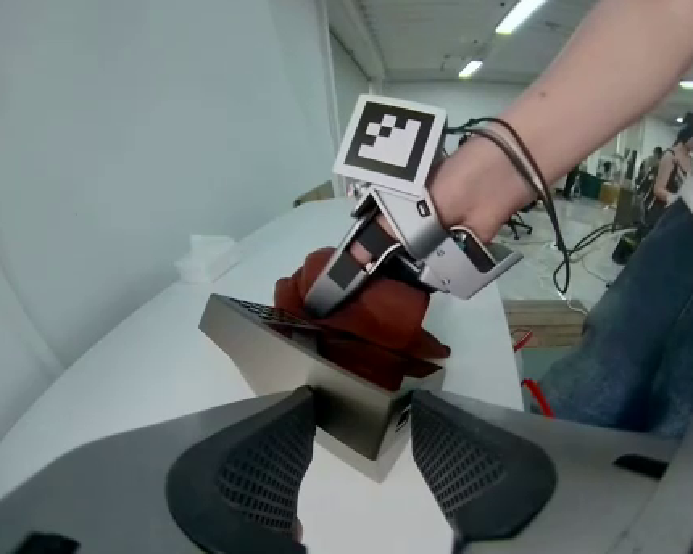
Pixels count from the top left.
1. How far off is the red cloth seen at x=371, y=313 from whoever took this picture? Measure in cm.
20.5
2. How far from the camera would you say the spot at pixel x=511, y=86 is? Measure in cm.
343.2
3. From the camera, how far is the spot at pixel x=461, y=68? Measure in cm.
348.2
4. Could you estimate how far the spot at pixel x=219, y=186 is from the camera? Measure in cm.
68.1
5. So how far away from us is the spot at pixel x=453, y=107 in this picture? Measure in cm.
397.3
